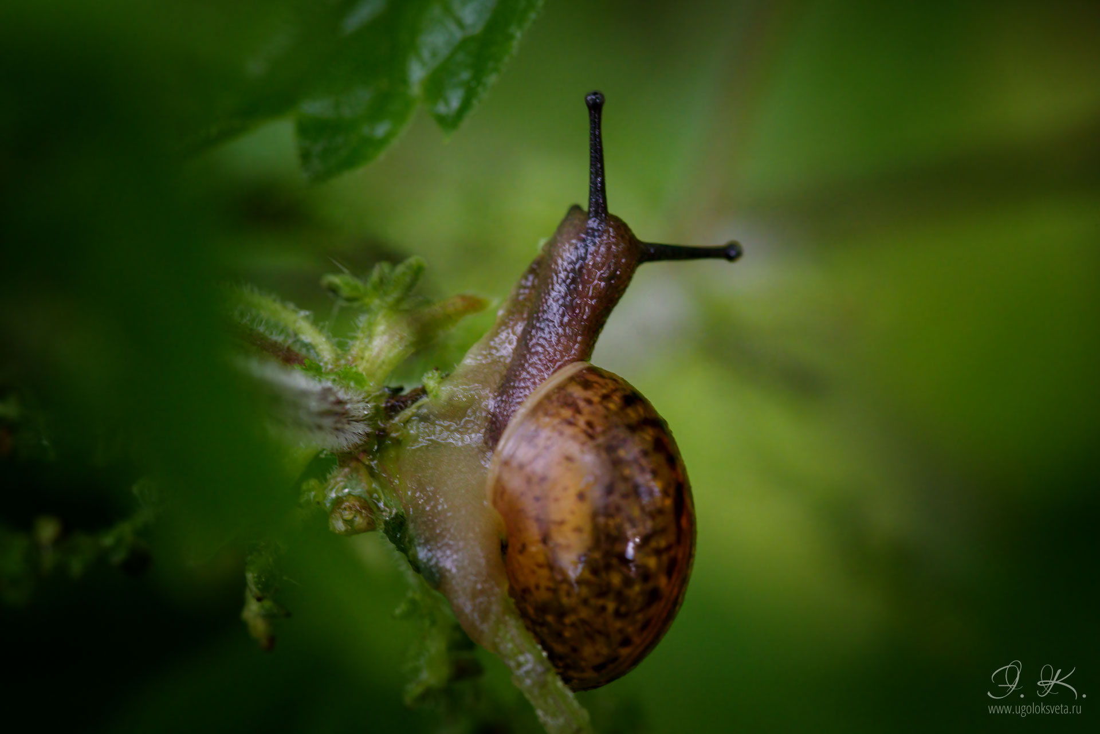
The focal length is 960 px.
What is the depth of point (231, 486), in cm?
2.9
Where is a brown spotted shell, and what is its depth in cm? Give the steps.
Location: (594, 523)
Edges: (578, 362), (607, 681)
Size in pixels = √((607 - 578)² + (681 - 362)²) = 320 px
Real size ≈ 1.7 cm
Distance = focal length · real size / size in pixels = 960 · 1.7 / 320 = 5.1 cm
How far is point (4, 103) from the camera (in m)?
0.030
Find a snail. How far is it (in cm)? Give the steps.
Location: (556, 466)
Edges: (564, 681), (586, 96)
Size in pixels = √((586 - 564)² + (681 - 96)²) = 585 px
Real size ≈ 3.2 cm
Distance = focal length · real size / size in pixels = 960 · 3.2 / 585 = 5.3 cm
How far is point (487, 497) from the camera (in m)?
0.054
